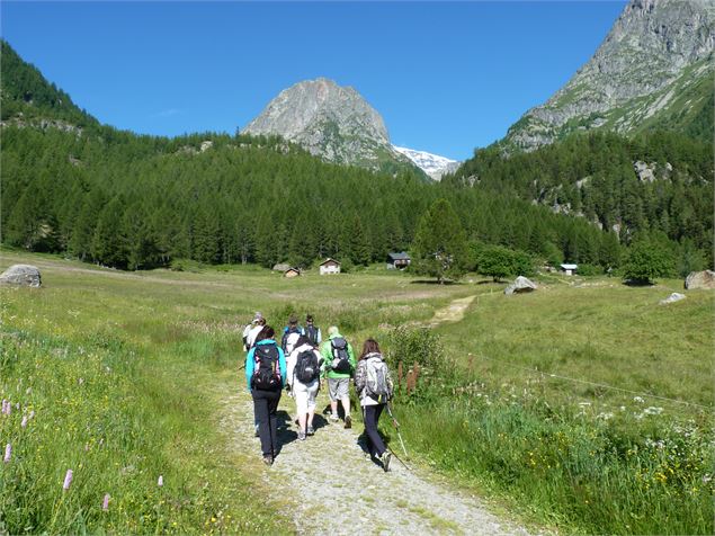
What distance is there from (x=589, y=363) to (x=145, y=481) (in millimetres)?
17593

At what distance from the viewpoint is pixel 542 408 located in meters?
10.5

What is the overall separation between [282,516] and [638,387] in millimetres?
13542

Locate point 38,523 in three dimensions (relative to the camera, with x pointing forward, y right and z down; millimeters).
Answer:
(3924, -2767, 2215)

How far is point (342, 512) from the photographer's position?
21.7 ft

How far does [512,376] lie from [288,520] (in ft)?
37.6

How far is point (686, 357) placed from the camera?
1883cm

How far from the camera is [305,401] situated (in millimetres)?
10125

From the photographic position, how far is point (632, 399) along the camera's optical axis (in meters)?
13.1

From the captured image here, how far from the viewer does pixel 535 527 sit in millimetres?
6551

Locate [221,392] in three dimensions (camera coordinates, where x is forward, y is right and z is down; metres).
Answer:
(13.95, -4.20, 3.84)

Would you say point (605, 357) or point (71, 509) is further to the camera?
point (605, 357)

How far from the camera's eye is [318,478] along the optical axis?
313 inches

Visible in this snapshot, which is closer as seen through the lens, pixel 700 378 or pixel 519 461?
pixel 519 461

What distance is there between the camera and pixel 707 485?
6.24 metres

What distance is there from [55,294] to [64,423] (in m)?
29.3

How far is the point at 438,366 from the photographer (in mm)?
14328

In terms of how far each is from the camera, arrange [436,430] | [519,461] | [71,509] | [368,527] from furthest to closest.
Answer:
[436,430]
[519,461]
[368,527]
[71,509]

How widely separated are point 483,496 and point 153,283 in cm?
6115

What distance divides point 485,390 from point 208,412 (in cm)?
750

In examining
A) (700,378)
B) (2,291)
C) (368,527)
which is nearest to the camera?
(368,527)

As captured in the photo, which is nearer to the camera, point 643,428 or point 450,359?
point 643,428

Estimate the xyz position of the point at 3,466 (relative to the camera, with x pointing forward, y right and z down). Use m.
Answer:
(3.93, -3.07, 1.73)
